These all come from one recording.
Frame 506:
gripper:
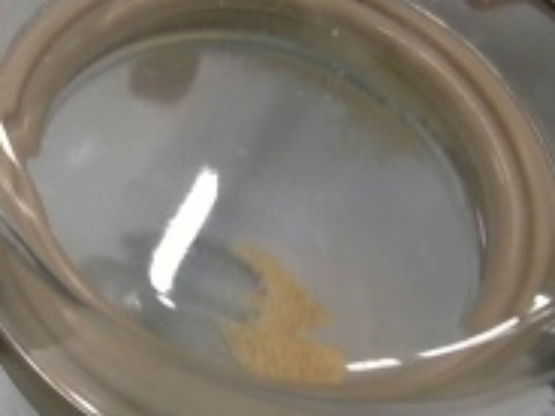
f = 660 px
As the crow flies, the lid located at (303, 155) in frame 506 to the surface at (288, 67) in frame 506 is 0.5 in.
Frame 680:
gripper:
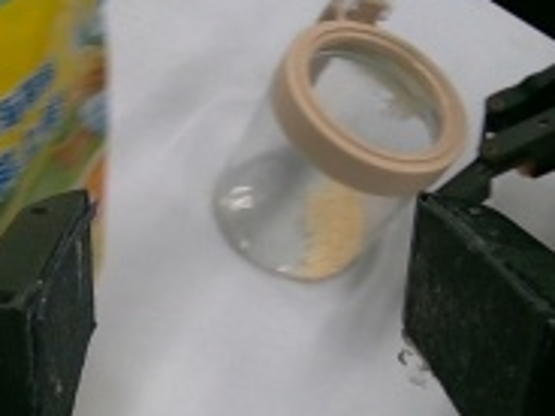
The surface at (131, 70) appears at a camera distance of 13.7 in.
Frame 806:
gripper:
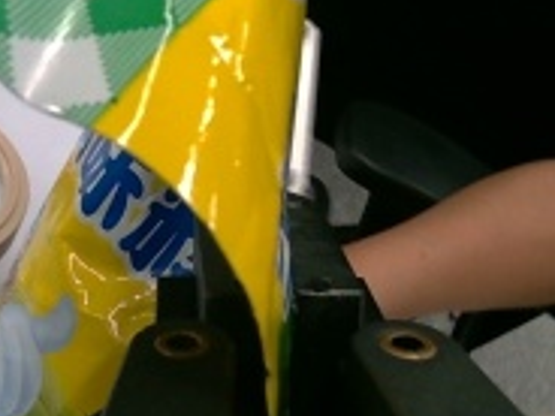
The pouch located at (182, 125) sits 2.6 in from the camera.
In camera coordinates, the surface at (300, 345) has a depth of 3.2 in.
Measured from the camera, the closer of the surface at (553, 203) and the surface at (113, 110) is the surface at (113, 110).
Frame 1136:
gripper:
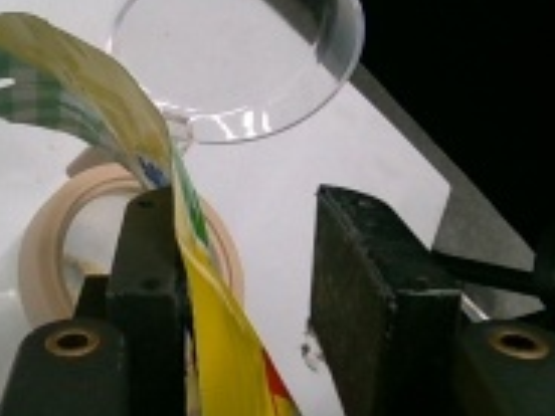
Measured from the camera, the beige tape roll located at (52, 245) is 7.9 in away.
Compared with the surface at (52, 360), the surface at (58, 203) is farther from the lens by 5.5 in.
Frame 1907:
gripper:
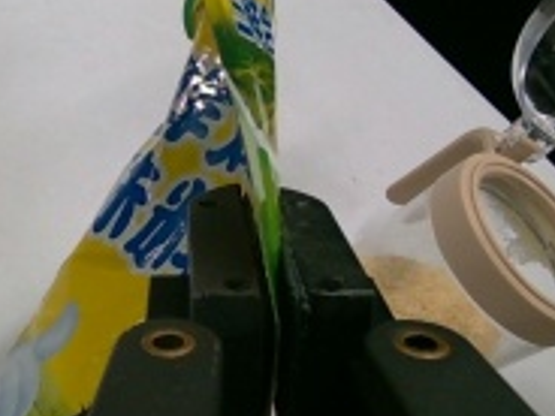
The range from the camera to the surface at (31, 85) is 11.0 in.
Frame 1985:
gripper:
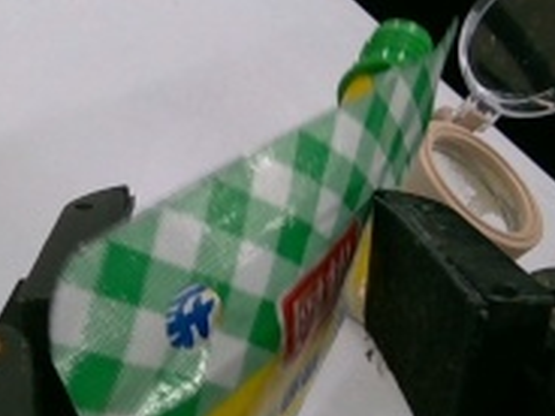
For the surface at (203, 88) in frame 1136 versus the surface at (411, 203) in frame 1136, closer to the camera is the surface at (203, 88) in frame 1136.
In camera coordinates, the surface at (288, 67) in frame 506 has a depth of 4.0 in.
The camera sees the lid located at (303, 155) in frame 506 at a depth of 3.9 in.
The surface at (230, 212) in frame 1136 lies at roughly 14.7 in from the camera.
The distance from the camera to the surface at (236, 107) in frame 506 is 3.9 in.
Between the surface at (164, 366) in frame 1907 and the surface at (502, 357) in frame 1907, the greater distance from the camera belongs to the surface at (502, 357) in frame 1907.
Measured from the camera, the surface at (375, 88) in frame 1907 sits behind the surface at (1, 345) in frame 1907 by 9.7 in.
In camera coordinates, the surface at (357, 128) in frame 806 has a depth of 18.4 in.
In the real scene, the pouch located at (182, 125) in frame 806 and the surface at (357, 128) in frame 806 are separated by 16.1 in, point to point.
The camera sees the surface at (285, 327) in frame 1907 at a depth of 3.4 in.
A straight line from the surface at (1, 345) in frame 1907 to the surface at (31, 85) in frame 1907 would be 4.9 in long.
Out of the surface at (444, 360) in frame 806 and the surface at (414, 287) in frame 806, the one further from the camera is the surface at (414, 287) in frame 806.
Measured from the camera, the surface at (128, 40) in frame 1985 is 16.0 in away.
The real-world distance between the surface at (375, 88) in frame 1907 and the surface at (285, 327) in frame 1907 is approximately 15.2 in.
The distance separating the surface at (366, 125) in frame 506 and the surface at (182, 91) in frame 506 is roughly 1.1 in.
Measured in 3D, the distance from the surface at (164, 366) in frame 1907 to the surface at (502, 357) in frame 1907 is 9.0 in.
